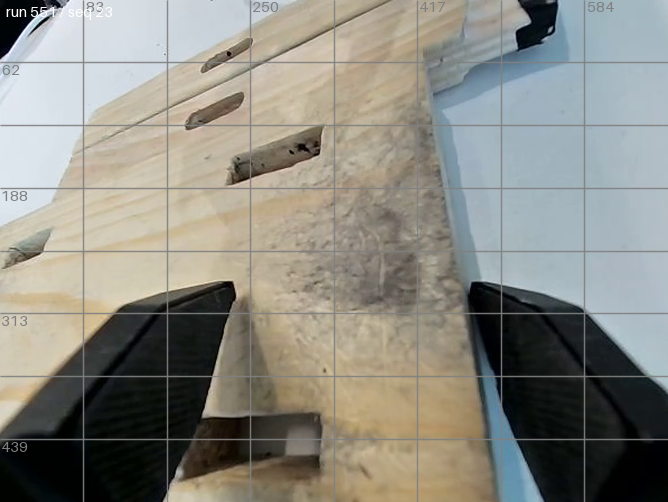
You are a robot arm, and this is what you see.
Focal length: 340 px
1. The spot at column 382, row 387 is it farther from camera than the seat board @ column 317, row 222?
no
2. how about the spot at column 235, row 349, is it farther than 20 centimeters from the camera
no
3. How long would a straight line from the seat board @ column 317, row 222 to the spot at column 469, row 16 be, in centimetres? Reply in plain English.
The estimated distance from the spot at column 469, row 16 to the seat board @ column 317, row 222 is 9.0 centimeters.
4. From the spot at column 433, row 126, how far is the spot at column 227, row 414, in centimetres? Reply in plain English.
The spot at column 433, row 126 and the spot at column 227, row 414 are 10.1 centimeters apart.
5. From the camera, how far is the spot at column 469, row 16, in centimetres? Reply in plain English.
As far as I can tell, the spot at column 469, row 16 is 11.9 centimeters from the camera.
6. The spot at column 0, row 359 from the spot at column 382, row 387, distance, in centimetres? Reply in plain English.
Going straight from the spot at column 0, row 359 to the spot at column 382, row 387 covers 16.7 centimeters.
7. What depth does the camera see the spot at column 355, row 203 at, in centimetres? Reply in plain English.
The camera is separated from the spot at column 355, row 203 by 10.0 centimeters.
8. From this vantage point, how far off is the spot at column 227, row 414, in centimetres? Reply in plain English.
The distance between the camera and the spot at column 227, row 414 comes out to 9.0 centimeters.
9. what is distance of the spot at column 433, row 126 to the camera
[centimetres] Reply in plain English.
The spot at column 433, row 126 sits 10.3 centimeters from the camera.
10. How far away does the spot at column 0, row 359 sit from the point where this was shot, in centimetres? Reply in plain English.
The distance between the lens and the spot at column 0, row 359 is 14.5 centimeters.
